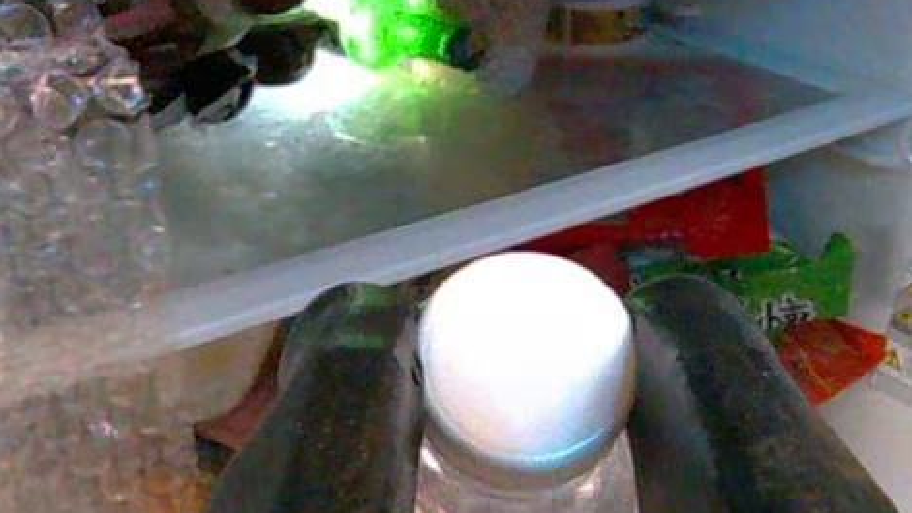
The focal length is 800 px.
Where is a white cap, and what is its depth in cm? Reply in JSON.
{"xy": [525, 335], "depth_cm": 9.0}
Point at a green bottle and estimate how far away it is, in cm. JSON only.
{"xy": [388, 26], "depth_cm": 58.4}
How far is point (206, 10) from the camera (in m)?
0.483
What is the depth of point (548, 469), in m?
0.087
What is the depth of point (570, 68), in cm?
59.3
